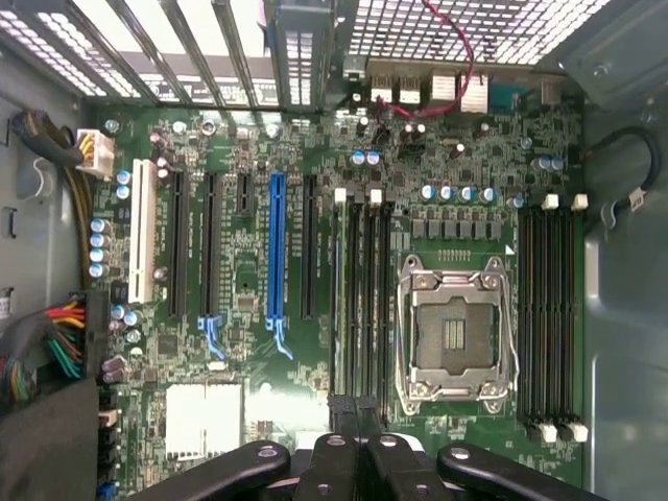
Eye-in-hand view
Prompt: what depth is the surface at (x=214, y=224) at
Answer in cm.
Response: 26.0cm

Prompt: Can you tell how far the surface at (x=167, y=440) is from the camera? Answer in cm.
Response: 24.9cm

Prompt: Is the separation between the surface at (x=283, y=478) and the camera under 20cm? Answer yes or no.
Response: yes

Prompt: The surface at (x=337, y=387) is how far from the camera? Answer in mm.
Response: 262mm

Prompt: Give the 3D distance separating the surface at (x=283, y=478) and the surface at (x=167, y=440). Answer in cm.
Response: 19.4cm

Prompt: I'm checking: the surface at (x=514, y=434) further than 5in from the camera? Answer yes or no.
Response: yes

